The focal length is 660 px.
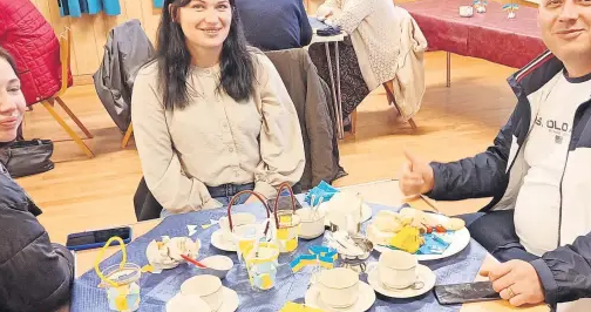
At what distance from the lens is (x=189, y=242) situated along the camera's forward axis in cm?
150

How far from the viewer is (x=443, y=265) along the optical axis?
143cm

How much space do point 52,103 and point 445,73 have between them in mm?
3245

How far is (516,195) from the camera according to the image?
6.06 feet

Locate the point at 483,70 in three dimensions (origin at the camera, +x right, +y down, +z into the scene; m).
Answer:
(1.60, -0.73, 5.69)

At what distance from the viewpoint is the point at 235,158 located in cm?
206

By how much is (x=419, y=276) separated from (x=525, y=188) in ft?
1.69

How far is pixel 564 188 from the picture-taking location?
156cm

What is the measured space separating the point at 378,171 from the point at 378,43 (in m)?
0.88

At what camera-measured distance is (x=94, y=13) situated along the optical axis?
5.53 m

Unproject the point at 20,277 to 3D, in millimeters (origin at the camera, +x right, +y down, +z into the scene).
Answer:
(-567, 250, 1349)

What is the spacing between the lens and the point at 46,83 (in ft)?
13.0

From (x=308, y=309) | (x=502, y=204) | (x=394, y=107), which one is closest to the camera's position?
(x=308, y=309)

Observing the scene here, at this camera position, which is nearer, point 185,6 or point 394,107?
point 185,6

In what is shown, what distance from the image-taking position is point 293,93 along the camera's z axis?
2.52 meters

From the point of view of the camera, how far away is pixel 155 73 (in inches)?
78.6

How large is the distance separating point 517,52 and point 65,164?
279 cm

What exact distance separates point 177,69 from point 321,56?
215 cm

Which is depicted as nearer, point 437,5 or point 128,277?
point 128,277

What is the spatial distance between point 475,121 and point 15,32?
2942 millimetres

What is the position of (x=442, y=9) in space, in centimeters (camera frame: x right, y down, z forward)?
(104, -104, 473)

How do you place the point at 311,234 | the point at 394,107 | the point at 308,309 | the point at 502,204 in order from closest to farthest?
the point at 308,309, the point at 311,234, the point at 502,204, the point at 394,107

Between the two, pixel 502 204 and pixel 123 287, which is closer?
pixel 123 287
